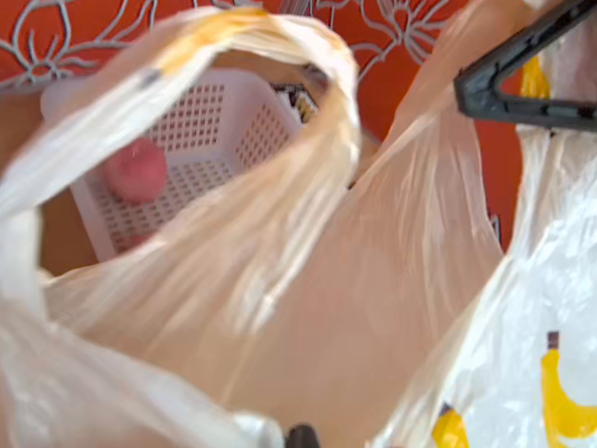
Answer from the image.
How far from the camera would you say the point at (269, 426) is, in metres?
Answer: 0.087 m
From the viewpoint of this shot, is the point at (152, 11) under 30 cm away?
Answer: nope
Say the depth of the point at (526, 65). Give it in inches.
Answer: 7.5 in
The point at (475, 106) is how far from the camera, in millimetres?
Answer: 174 mm
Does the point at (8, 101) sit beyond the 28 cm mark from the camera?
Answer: yep
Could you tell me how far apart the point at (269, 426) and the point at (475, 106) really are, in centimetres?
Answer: 13.3 cm
